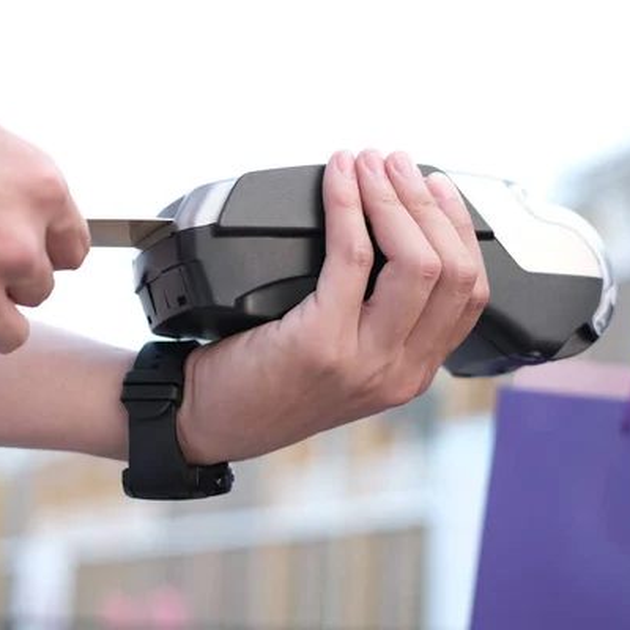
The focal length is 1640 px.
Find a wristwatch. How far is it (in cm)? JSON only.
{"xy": [161, 430], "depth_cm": 68.3}
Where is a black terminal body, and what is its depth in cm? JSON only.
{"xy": [285, 260], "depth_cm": 65.3}
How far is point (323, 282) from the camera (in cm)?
64.0
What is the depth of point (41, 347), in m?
0.74
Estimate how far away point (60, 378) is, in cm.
73.1
